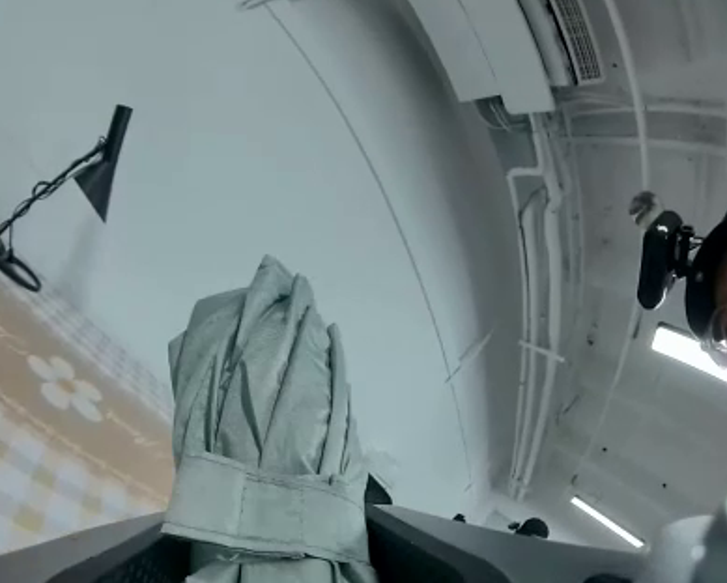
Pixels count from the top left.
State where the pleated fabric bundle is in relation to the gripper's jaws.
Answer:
The pleated fabric bundle is between the gripper's dark jaws.
If I'm looking through this camera, how far away is the umbrella at <266, 430>? Tell me briefly.
Answer:
The umbrella at <266, 430> is at a depth of 8 cm.
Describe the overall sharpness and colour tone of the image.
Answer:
Slightly soft, with cool, muted tones.
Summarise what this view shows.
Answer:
A folded grey-green fabric bundle, which looks like a closed umbrella with a strap around it, stands upright in front of the camera. Behind it are a pale wall, a black cone-shaped fixture and an orange and checked cloth with a white flower. On the right, the ceiling has pipes and bright strip lights.
Which is the more distant of the spot at <240, 497> and the spot at <131, 184>? Answer in a sentence.
Answer:
Given the spot at <240, 497> and the spot at <131, 184>, the farther one from the lens is the spot at <131, 184>.
What's the distance between the spot at <537, 412> and the spot at <240, 497>? Answer in a sentence.
Answer:
The vector from the spot at <537, 412> to the spot at <240, 497> has a length of 308 cm.
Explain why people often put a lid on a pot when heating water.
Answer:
A lid traps heat and steam, so the water boils faster and uses less energy.
